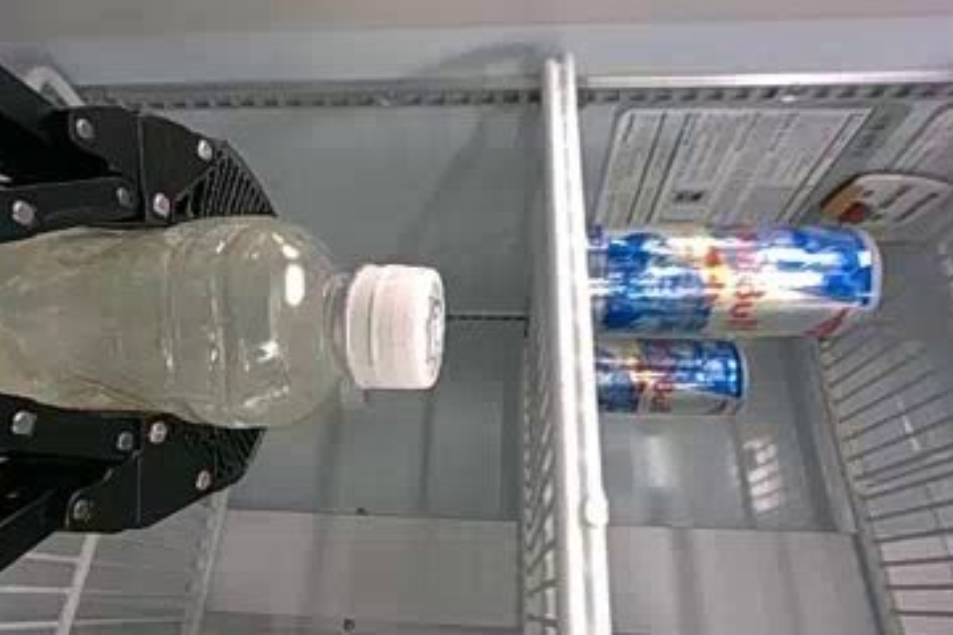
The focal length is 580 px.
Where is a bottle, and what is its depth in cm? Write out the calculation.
Pixel: (199, 321)
Edges: (211, 220), (211, 424)
Span in pixels = 424 - 220 = 204 px
Physical span ~ 4.9 cm
Distance = focal length * physical span / span in pixels = 580 * 4.9 / 204 = 13.9 cm
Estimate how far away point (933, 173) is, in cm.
36.5
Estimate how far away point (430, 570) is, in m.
0.492
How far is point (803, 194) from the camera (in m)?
0.390
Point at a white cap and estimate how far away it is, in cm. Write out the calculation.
Pixel: (393, 305)
Edges: (395, 265), (395, 387)
Span in pixels = 387 - 265 = 122 px
Physical span ~ 3.0 cm
Distance = focal length * physical span / span in pixels = 580 * 3.0 / 122 = 14.3 cm
